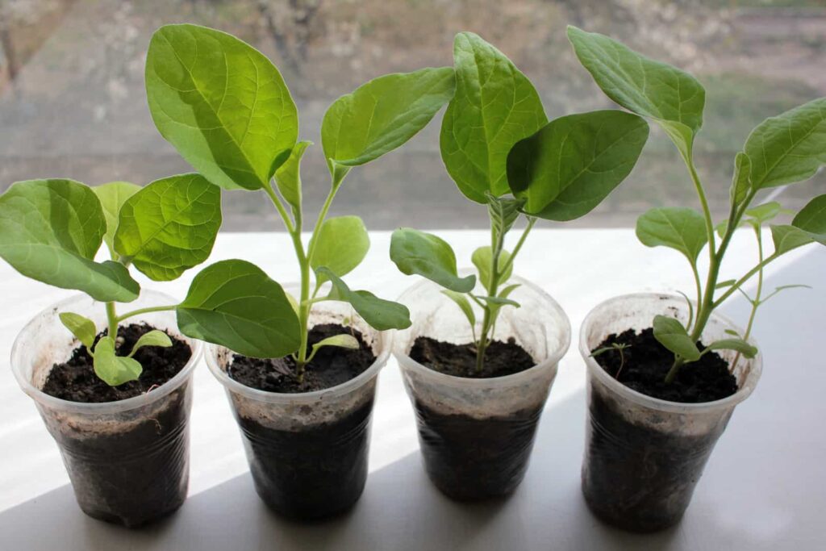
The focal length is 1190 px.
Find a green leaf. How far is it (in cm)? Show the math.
Position in the image: (486, 116)
Edges: (481, 202), (490, 45)
Size in pixels = √((490 − 481)² + (202 − 45)²) = 157 px
Actual size ≈ 6.1 cm
Distance = focal length × actual size ÷ size in pixels = 1190 × 6.1 ÷ 157 = 46.2 cm
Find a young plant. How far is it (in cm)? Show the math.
Position in the image: (268, 148)
Edges: (181, 25), (409, 324)
Size in pixels = √((409 − 181)² + (324 − 25)²) = 376 px
Actual size ≈ 14.2 cm
Distance = focal length × actual size ÷ size in pixels = 1190 × 14.2 ÷ 376 = 44.9 cm
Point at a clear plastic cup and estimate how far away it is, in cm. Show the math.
Position in the image: (112, 432)
Edges: (58, 303), (160, 516)
Size in pixels = √((160 − 58)² + (516 − 303)²) = 236 px
Actual size ≈ 9.8 cm
Distance = focal length × actual size ÷ size in pixels = 1190 × 9.8 ÷ 236 = 49.4 cm
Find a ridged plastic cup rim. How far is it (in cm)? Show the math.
Position in the image: (102, 405)
Edges: (12, 367), (194, 367)
Size in pixels = 194 − 12 = 182 px
Actual size ≈ 7.2 cm
Distance = focal length × actual size ÷ size in pixels = 1190 × 7.2 ÷ 182 = 47.1 cm
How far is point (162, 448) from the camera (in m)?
0.495
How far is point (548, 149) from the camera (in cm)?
45.3
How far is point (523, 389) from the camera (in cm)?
49.3
